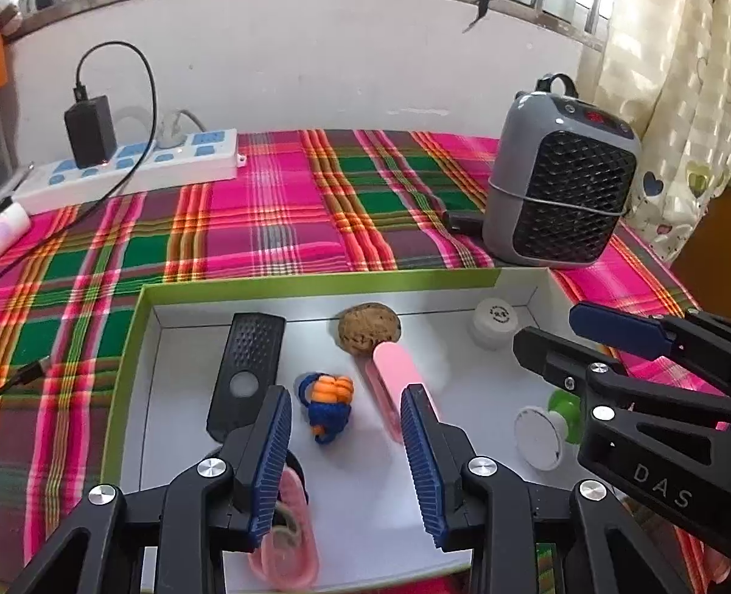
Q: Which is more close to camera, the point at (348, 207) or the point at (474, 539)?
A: point at (474, 539)
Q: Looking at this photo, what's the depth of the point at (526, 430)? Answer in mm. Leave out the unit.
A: 160
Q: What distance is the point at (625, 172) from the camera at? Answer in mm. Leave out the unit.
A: 209
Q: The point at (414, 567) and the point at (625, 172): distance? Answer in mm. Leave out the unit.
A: 271
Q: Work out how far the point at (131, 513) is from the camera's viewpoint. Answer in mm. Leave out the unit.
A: 60
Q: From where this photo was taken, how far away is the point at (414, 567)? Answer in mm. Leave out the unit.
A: 124
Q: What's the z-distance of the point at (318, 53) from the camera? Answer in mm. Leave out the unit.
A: 410
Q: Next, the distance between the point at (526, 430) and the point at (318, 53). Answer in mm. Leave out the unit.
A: 475
